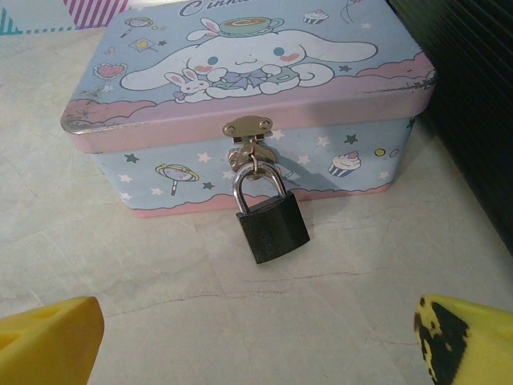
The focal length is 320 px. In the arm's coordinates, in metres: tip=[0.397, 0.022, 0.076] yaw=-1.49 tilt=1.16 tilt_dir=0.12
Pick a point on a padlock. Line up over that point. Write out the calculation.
Padlock: pixel (272, 220)
Where the gripper would land: (270, 362)
Error right in the picture ≈ 0.005 m
Error up in the picture ≈ 0.060 m
Picture right, in the arm's axes = (cos(yaw), sin(yaw)) = (cos(-1.49), sin(-1.49)) = (0.081, -0.997)
Picture up, in the arm's axes = (-sin(yaw), cos(yaw)) = (0.997, 0.081)
Move = error right × picture right + error up × picture up = 0.005 × (0.081, -0.997) + 0.060 × (0.997, 0.081) = (0.060, 0.000) m
Goal = tip + move = (0.397, 0.022) + (0.060, 0.000) = (0.457, 0.022) m
Distance to move = √(0.060² + 0.000²) = 0.060 m
Lined up already (within 0.02 m)? 0.060 ≥ 0.02, so no
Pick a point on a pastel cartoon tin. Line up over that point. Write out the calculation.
Pastel cartoon tin: pixel (241, 96)
Where the gripper would land: (270, 362)
Error right in the picture ≈ -0.005 m
Error up in the picture ≈ 0.092 m
Picture right, in the arm's axes = (cos(yaw), sin(yaw)) = (cos(-1.49), sin(-1.49)) = (0.081, -0.997)
Picture up, in the arm's axes = (-sin(yaw), cos(yaw)) = (0.997, 0.081)
Move = error right × picture right + error up × picture up = -0.005 × (0.081, -0.997) + 0.092 × (0.997, 0.081) = (0.091, 0.012) m
Goal = tip + move = (0.397, 0.022) + (0.091, 0.012) = (0.488, 0.034) m
Distance to move = √(0.091² + 0.012²) = 0.092 m
Lined up already (within 0.02 m)? 0.092 ≥ 0.02, so no
